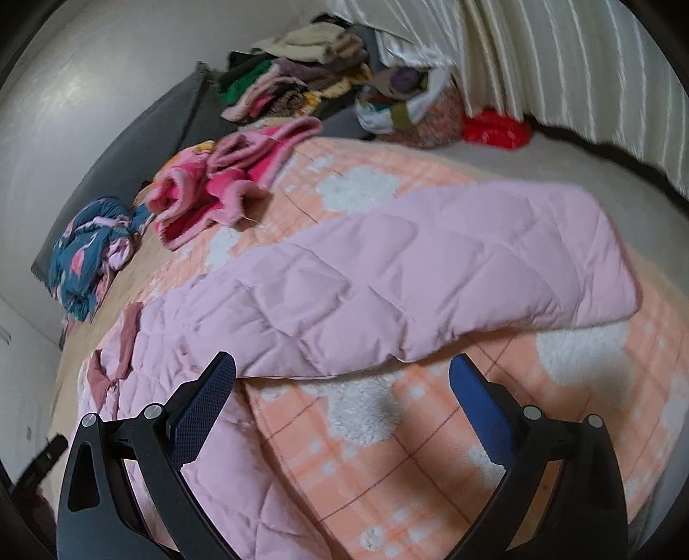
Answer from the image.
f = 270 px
Give me the depth of the spot at (229, 128).
(A) 71.8cm
(B) 649.6cm
(C) 311.8cm
(D) 149.7cm
=> (D) 149.7cm
Tell me if the spot at (455, 343) is farther away than the spot at (542, 393).
(A) Yes
(B) No
=> (A) Yes
Order the spot at (480, 150) and the spot at (456, 471) by distance to the camera: which is closest?
(A) the spot at (456, 471)
(B) the spot at (480, 150)
=> (A) the spot at (456, 471)
I want to know how far the spot at (462, 148) is from the camera.
(A) 56.3cm
(B) 107.6cm
=> (B) 107.6cm
Depth of the spot at (337, 436) from the viewer?
(A) 28.3cm
(B) 8.8cm
(C) 15.8cm
=> (C) 15.8cm
The spot at (542, 393) to the spot at (455, 343), how far?
(A) 11.8cm
(B) 7.2cm
=> (B) 7.2cm
